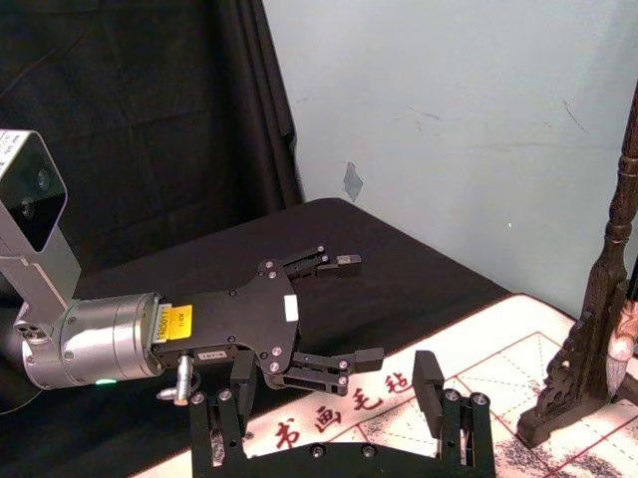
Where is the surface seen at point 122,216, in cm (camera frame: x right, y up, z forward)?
(-38.8, 4.5, 77.7)

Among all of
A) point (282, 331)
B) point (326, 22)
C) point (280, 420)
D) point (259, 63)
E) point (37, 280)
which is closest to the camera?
point (37, 280)

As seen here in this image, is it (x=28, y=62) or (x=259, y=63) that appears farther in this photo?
(x=259, y=63)

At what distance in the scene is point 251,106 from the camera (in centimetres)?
81.5

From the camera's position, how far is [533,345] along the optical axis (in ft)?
1.187

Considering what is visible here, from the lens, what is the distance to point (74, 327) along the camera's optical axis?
250 mm

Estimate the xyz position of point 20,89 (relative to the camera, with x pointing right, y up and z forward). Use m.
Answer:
(-0.481, 0.244, 0.630)

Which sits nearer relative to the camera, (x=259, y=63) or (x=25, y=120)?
(x=25, y=120)

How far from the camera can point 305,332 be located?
0.434m

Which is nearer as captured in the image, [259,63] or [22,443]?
[22,443]

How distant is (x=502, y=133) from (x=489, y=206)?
8.4 cm

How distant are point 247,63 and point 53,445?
69.9 cm

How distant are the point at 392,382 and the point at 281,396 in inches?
4.04

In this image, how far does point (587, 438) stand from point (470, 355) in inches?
4.18

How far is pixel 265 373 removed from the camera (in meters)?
0.239

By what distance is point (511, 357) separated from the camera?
1.166 feet

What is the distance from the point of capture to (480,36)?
1.239ft

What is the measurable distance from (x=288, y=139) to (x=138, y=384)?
61.8 centimetres

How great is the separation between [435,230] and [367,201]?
0.170 meters

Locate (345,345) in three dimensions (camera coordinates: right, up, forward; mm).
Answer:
(29, -110, 406)

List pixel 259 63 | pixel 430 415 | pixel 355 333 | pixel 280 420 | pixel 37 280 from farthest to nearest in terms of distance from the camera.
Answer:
pixel 259 63 > pixel 355 333 > pixel 280 420 > pixel 37 280 > pixel 430 415

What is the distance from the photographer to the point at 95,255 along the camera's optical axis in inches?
30.23

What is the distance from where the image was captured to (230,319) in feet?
0.864
